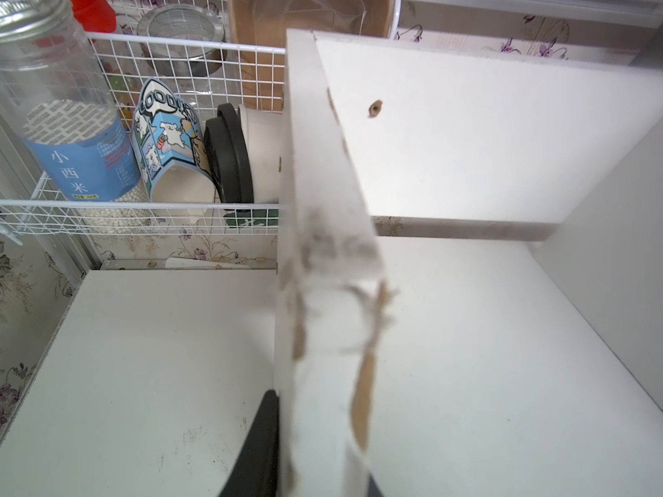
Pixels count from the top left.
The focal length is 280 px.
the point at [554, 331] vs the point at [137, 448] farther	The point at [137, 448].
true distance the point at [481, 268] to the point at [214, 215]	201 mm.
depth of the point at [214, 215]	228 mm.
